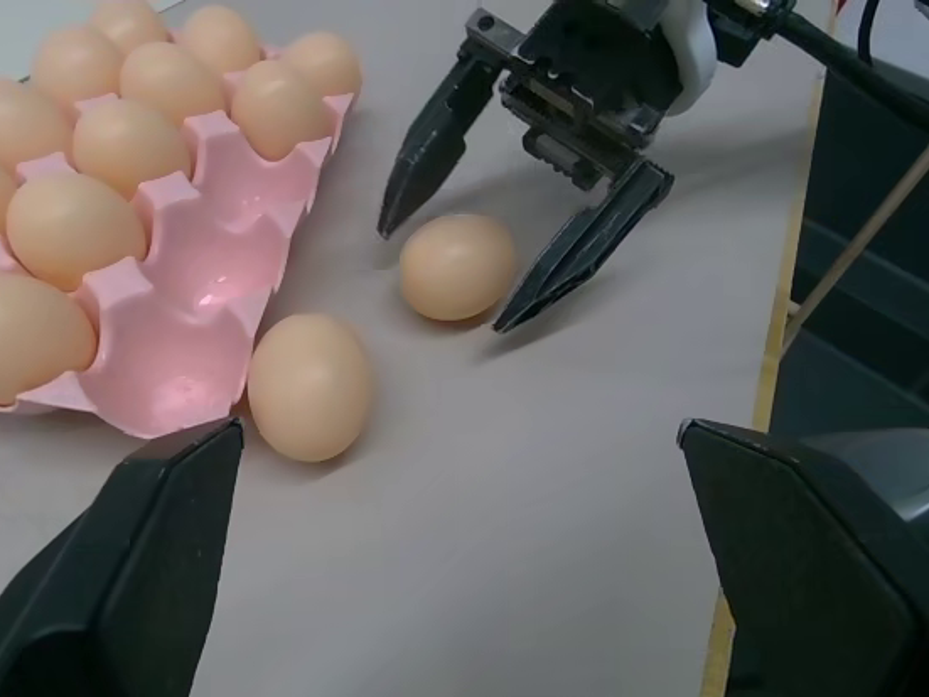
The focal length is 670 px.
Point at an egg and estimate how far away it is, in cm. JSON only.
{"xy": [311, 375], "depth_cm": 18.9}
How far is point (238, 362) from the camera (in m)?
0.200
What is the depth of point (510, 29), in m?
0.241
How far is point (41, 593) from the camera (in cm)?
6.1
